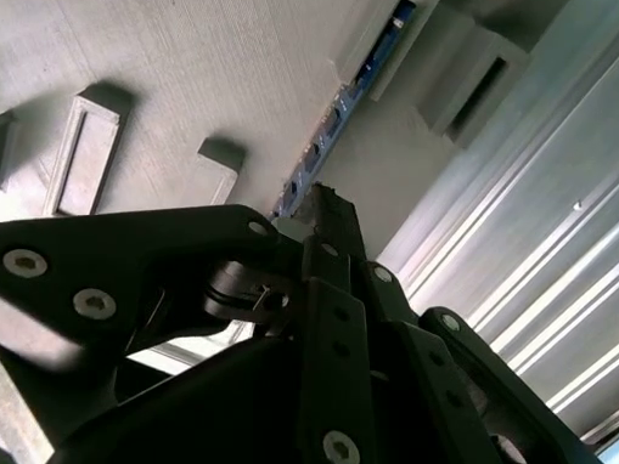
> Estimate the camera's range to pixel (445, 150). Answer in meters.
Estimated at 0.193 meters.
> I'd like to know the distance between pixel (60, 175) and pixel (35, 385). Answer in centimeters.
I get 13.6 centimeters.
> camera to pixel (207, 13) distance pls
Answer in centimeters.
The depth is 16.6 centimeters.
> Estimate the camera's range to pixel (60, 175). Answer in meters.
Somewhere near 0.183 meters.
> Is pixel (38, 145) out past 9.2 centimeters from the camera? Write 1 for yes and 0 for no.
1
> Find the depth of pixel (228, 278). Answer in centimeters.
Looks like 10.9 centimeters.
